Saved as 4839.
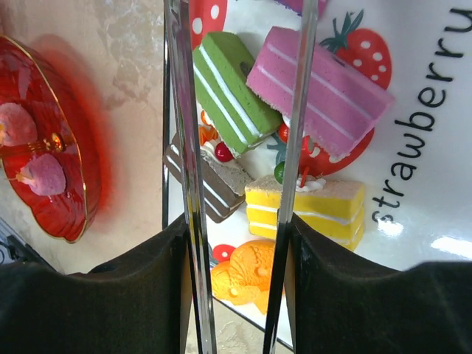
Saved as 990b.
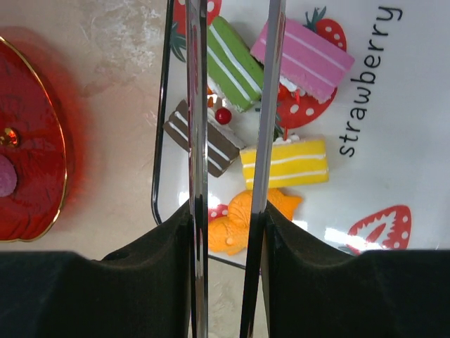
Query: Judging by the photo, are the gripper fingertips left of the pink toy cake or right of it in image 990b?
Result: left
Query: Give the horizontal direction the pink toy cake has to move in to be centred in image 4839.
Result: right
